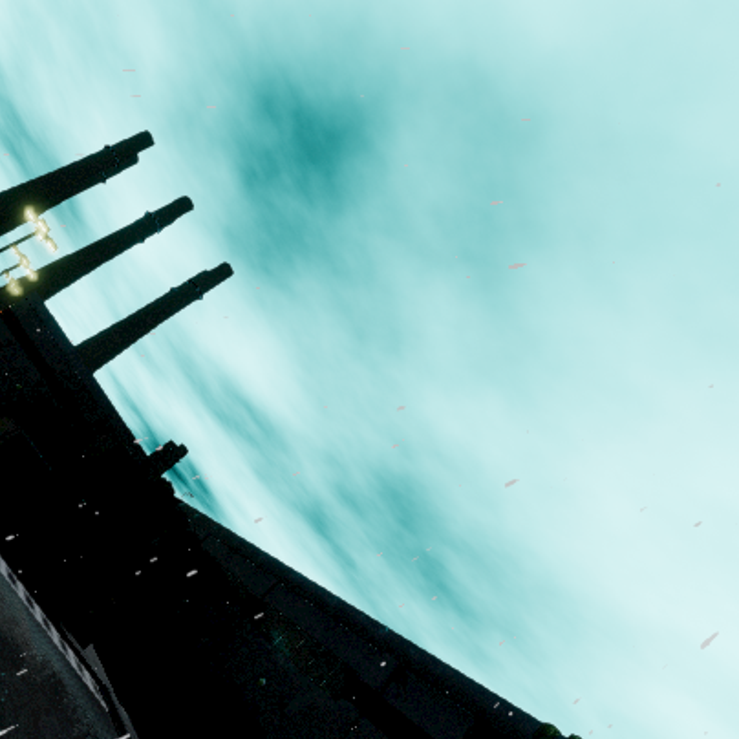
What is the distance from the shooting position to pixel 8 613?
69.2 feet

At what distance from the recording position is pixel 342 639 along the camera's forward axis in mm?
29613

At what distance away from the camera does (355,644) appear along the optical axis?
2896 centimetres

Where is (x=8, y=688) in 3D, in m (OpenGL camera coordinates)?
(-9.58, -8.20, -15.35)

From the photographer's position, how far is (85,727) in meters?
21.3

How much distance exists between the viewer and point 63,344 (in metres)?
47.3

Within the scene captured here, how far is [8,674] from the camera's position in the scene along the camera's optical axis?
16.2 meters

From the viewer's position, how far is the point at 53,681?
21.2m

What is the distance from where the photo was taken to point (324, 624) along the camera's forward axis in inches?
1220

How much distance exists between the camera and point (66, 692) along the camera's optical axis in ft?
72.5

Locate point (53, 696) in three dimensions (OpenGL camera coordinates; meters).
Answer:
(-10.67, -10.65, -19.75)

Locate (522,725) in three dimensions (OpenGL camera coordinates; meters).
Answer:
(4.77, -11.62, -22.35)

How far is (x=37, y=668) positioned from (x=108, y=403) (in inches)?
1293
